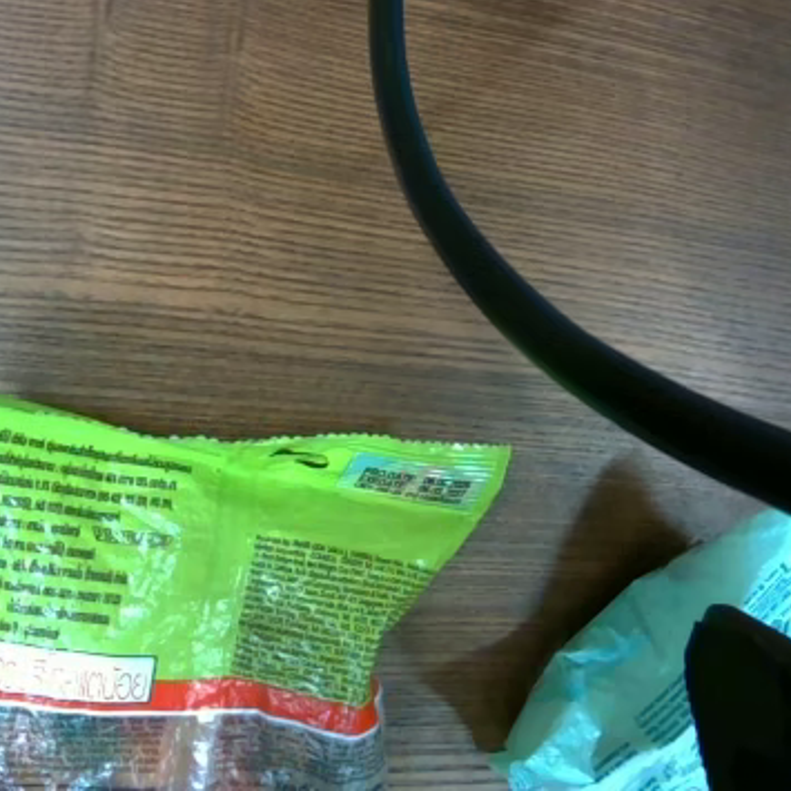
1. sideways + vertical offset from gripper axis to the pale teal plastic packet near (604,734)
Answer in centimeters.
right: 8 and down: 11
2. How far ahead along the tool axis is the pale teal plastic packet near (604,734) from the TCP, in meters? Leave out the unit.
0.08
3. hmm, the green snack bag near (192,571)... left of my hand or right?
left
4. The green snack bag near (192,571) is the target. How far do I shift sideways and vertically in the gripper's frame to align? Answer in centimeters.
left: 3 and down: 5
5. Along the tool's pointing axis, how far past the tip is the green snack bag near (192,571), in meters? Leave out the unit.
0.07
